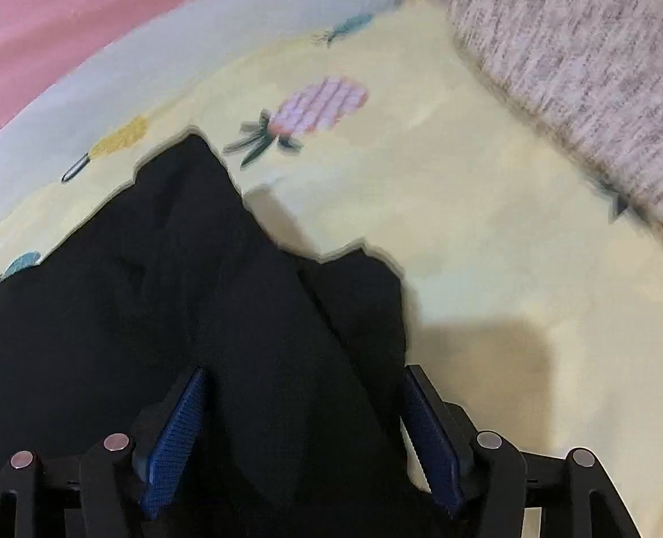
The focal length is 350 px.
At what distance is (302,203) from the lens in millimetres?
312

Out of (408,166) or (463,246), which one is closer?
(463,246)

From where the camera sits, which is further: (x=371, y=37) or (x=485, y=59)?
(x=371, y=37)

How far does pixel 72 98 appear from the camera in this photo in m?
0.460

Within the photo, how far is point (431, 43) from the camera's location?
466 mm

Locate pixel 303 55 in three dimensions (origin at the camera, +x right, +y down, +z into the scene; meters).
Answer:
(-0.043, -0.387, 0.546)

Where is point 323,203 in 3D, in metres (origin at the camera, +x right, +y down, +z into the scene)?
(-0.006, -0.058, 0.306)

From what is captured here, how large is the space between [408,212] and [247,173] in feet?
0.601

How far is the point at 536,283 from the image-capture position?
0.206 metres

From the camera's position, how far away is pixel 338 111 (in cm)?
40.7

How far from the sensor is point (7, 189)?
466 millimetres

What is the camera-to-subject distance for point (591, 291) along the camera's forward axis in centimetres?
18.9

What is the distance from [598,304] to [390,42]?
0.527m

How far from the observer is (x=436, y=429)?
0.075 metres

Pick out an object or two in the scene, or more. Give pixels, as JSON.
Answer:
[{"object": "garment", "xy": [133, 311]}, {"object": "speckled pillow", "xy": [615, 90]}]

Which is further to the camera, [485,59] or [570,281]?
[485,59]

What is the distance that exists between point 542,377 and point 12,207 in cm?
85.0

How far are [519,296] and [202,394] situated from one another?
19.4 centimetres
